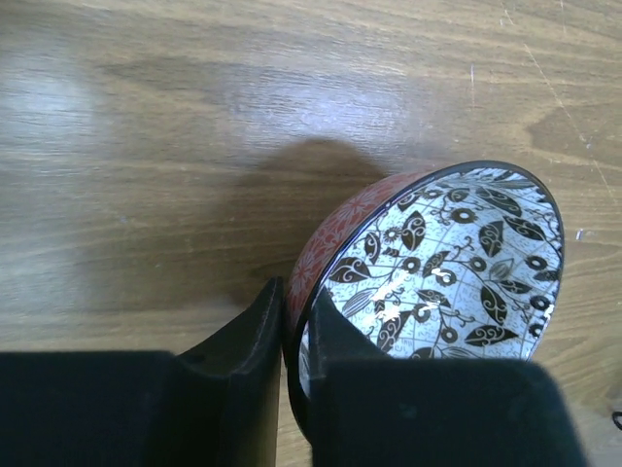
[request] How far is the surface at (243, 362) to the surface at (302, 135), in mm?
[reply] 100
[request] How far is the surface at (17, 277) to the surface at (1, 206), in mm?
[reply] 24
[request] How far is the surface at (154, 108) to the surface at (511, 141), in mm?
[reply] 167
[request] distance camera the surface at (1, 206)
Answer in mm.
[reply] 118
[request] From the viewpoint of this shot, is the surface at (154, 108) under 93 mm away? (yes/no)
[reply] No
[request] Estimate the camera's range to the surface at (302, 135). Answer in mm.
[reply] 148
